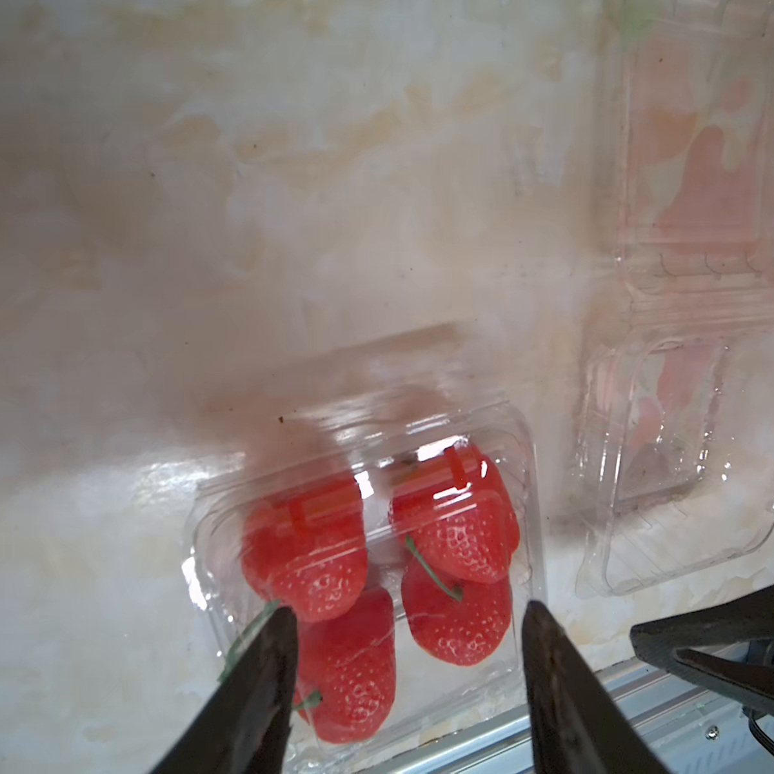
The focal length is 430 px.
Prompt: In this picture, how far from the camera is the empty open container at (691,469)?
(A) 6.1 cm
(B) 21.3 cm
(C) 3.3 cm
(D) 11.4 cm
Response: B

Prompt: In which lateral direction, left or right, does the empty open container at (691,469) sit relative to the gripper?
(A) right
(B) left
Response: A

